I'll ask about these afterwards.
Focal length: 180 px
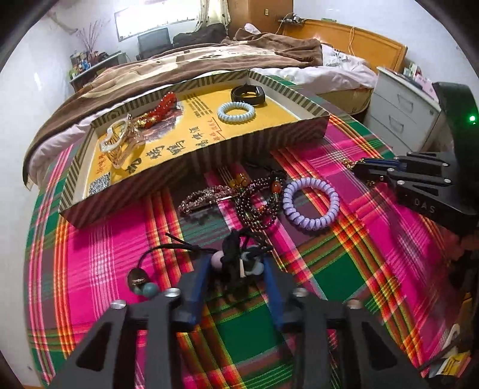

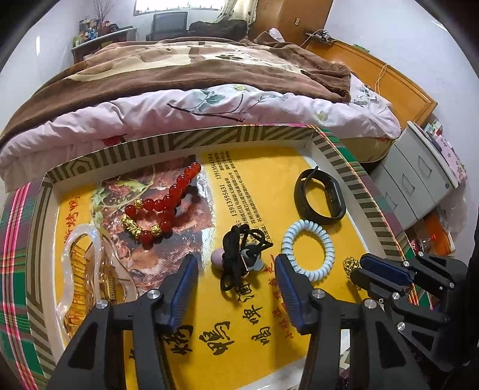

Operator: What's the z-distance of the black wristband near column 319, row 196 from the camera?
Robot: ~0.190 m.
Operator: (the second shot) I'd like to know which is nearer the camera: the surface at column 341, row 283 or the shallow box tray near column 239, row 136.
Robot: The surface at column 341, row 283.
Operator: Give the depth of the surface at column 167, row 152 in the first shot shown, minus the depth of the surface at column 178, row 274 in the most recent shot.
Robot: 0.106 m.
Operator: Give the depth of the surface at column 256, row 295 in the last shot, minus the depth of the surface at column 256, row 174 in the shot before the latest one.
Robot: -0.053 m.
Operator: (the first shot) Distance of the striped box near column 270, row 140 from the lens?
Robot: ~0.178 m.
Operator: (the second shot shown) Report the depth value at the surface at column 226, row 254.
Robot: ~0.118 m.
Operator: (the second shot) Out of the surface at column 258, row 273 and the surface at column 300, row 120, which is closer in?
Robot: The surface at column 258, row 273.
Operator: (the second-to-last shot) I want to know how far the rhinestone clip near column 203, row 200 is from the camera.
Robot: ~0.152 m.
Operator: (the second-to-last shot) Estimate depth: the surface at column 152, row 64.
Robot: ~0.741 m.
